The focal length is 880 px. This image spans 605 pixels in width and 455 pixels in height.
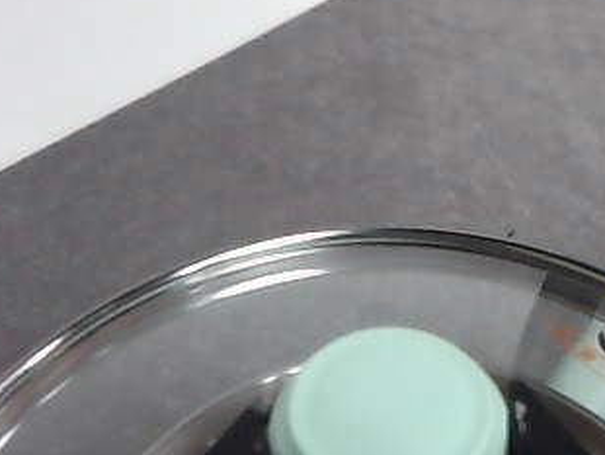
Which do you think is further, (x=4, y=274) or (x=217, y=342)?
(x=4, y=274)

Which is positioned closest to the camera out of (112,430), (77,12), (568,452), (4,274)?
(568,452)

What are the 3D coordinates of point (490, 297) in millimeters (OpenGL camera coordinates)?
(42, -16, -193)

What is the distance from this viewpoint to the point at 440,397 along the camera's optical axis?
4.37 inches

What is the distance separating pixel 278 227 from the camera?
0.530 metres

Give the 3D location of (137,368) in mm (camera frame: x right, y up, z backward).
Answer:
(-32, -28, -180)

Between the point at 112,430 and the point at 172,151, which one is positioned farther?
the point at 172,151

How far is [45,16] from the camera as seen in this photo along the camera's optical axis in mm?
566

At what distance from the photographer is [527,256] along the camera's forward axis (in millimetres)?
196

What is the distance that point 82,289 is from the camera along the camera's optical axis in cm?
49.5

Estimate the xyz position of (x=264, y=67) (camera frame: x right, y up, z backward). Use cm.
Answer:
(-2.9, 12.2, -67.8)

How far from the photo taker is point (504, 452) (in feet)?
0.324

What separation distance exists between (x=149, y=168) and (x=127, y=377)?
412mm

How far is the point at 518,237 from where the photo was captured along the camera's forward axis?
1.691 feet

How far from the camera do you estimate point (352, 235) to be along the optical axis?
204 millimetres

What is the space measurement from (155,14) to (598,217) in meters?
0.333

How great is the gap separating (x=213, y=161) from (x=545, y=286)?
41.1 cm

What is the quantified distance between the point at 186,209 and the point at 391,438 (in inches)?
17.64

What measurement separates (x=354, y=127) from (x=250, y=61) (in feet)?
0.396

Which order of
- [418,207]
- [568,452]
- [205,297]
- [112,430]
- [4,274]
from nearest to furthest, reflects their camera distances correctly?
[568,452] → [112,430] → [205,297] → [4,274] → [418,207]

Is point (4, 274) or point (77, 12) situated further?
point (77, 12)

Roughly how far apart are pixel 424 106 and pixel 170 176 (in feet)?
0.613

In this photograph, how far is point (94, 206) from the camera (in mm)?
551
